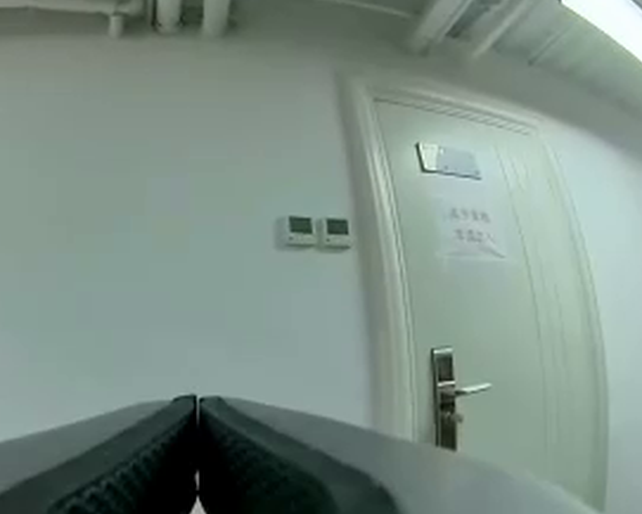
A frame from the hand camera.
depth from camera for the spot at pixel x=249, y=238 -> Around 37.8 inches.
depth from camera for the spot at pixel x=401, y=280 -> Around 44.3 inches.
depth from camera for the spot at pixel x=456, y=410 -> Around 43.9 inches.
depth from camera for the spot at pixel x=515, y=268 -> Around 54.6 inches.
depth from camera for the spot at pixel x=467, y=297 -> Around 49.0 inches.
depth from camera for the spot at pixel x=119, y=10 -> Around 33.6 inches.
